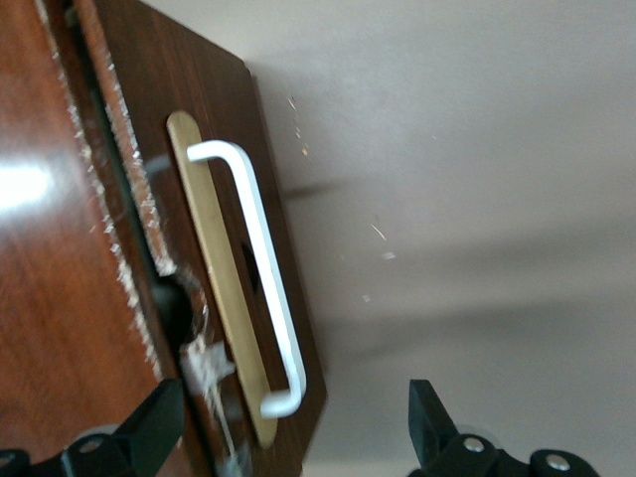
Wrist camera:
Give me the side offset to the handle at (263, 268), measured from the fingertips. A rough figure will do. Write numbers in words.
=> left twenty-two millimetres
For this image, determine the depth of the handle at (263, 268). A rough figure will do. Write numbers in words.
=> two hundred sixteen millimetres
